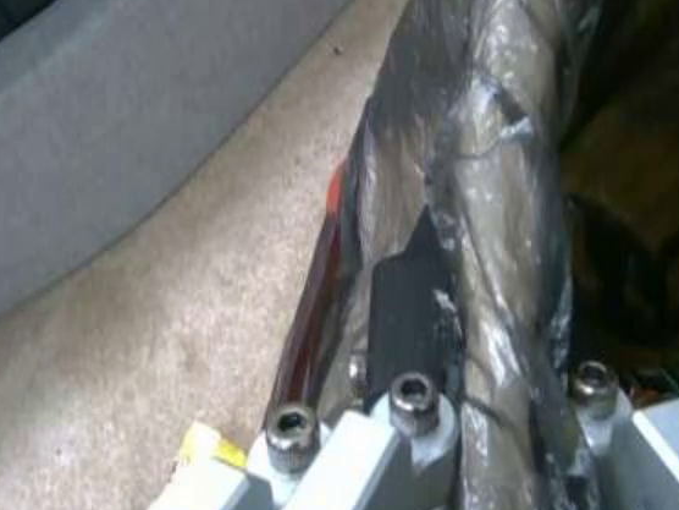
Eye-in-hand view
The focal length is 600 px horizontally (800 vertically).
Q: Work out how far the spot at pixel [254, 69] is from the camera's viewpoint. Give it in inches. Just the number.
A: 26.8
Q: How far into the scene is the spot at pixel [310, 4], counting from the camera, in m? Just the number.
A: 0.697
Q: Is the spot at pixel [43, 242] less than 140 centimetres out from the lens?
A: Yep.
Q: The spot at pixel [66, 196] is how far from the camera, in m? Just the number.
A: 0.608
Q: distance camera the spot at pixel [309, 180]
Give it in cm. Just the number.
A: 65.3
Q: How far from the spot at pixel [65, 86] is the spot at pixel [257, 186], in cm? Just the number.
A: 20.2
